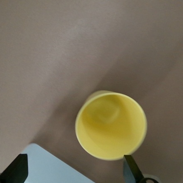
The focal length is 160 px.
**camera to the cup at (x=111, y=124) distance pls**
Roughly 25.3 cm.

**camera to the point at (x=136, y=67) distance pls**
Roughly 24.9 cm.

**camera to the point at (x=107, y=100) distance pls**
Roughly 25.2 cm.

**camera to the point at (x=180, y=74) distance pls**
Roughly 25.4 cm.

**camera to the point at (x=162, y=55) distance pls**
Roughly 24.8 cm.

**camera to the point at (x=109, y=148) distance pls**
Roughly 20.3 cm.

